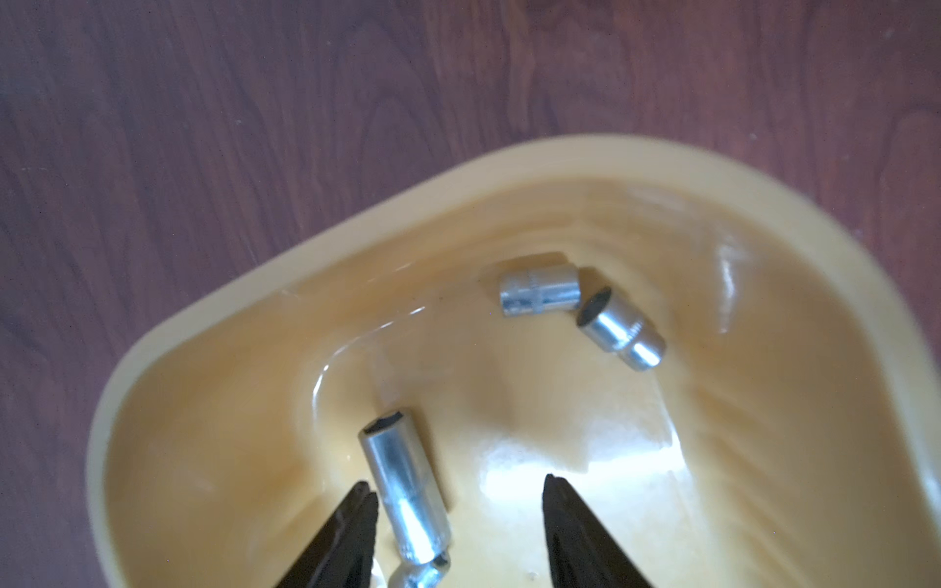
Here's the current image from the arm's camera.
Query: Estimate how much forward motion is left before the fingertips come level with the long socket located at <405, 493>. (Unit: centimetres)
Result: 1.6 cm.
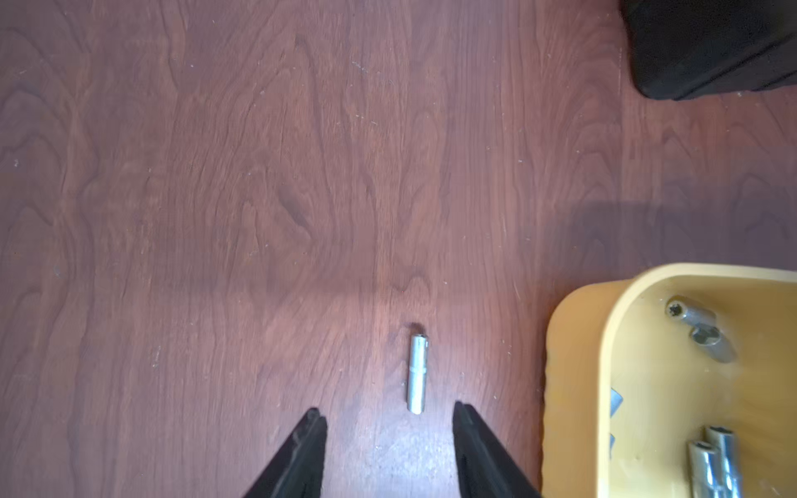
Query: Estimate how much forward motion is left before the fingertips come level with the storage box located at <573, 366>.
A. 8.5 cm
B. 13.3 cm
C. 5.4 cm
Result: C. 5.4 cm
